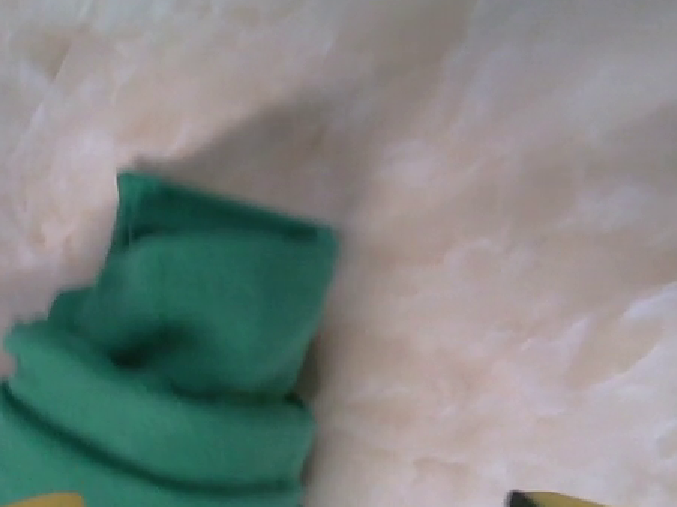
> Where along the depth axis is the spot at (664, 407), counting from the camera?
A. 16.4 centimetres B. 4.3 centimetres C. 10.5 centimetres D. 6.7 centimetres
A
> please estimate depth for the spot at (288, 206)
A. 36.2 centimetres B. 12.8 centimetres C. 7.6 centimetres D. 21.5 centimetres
D
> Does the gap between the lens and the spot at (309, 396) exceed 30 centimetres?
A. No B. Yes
A
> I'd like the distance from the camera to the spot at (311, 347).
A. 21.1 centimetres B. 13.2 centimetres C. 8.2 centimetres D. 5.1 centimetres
A
